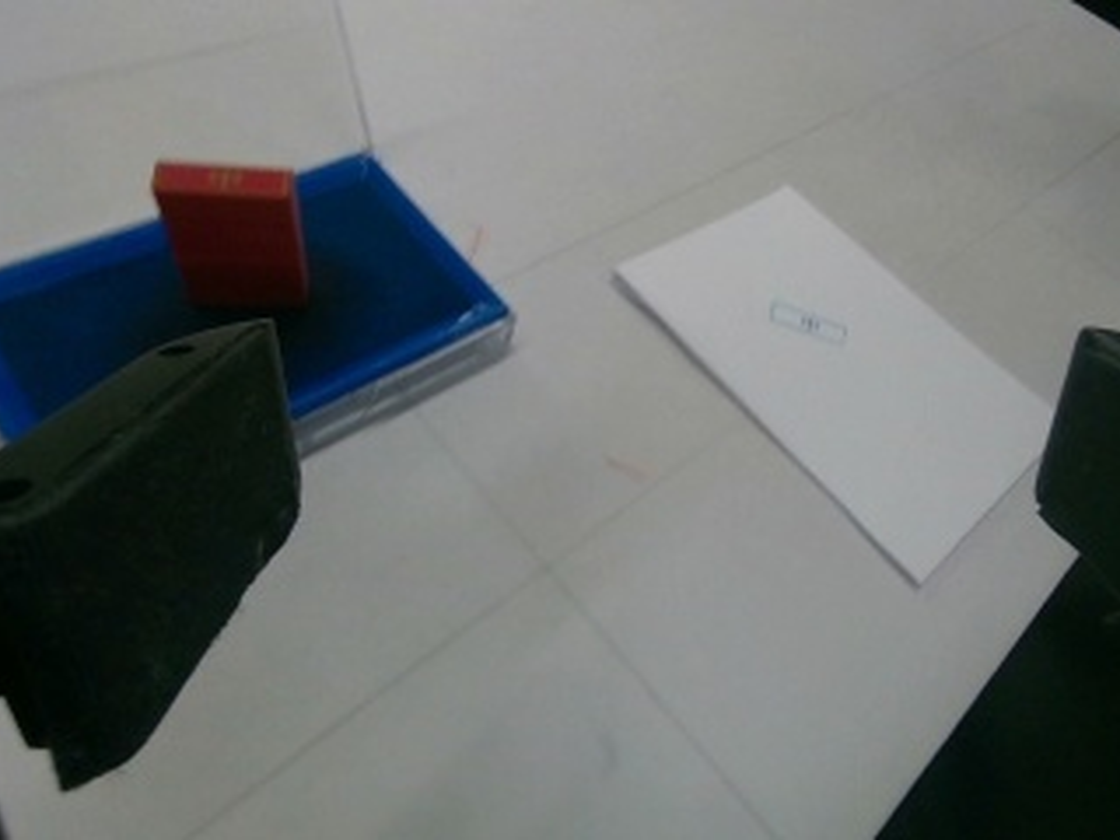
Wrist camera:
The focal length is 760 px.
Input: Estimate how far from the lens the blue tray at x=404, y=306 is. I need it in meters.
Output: 0.234 meters
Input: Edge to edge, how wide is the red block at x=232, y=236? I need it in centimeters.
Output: 3.3 centimeters
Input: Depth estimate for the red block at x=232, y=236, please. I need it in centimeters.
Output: 19.8 centimeters
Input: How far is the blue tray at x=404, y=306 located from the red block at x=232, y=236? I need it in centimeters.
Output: 5.2 centimeters
